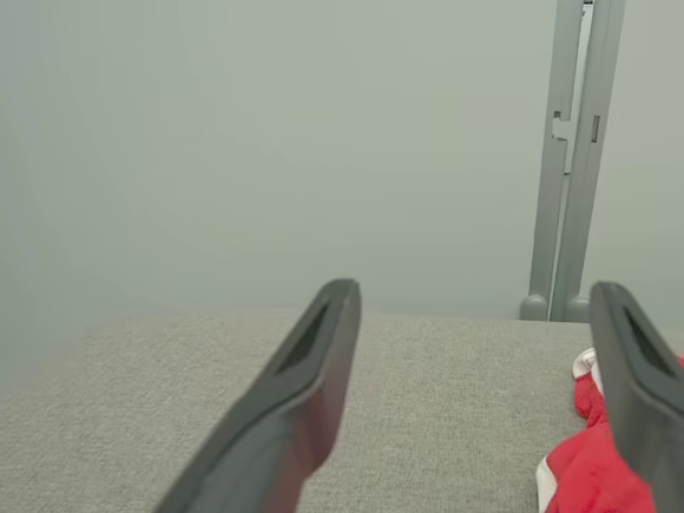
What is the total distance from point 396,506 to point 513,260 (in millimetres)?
547

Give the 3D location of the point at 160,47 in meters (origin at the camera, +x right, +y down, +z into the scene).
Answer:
(-0.217, -0.257, 0.764)

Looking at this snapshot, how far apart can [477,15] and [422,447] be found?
1.783ft

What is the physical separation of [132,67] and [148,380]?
48.7cm

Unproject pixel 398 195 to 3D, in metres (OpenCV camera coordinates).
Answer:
(0.077, -0.083, 0.780)

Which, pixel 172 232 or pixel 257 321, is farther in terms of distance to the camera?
pixel 172 232

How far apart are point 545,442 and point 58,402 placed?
1.065 ft

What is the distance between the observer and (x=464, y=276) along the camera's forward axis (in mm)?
807

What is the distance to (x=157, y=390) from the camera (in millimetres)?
420

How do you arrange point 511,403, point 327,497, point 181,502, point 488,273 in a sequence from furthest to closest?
point 488,273 > point 511,403 > point 327,497 > point 181,502

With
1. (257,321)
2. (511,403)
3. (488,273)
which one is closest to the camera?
(511,403)

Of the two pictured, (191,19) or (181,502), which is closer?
(181,502)

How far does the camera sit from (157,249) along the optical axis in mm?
870

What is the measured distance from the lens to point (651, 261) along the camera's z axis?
2.451 feet

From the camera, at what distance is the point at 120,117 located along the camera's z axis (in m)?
0.807

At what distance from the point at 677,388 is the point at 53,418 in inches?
16.31

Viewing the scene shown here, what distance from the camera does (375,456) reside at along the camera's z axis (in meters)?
0.334

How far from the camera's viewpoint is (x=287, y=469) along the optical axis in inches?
3.01

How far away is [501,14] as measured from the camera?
675mm

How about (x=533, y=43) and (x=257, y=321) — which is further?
(x=533, y=43)

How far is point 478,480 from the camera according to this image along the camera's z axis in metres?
0.309

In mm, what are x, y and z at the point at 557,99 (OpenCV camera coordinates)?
(271, -200, 696)

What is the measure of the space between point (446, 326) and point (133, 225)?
53.9 centimetres
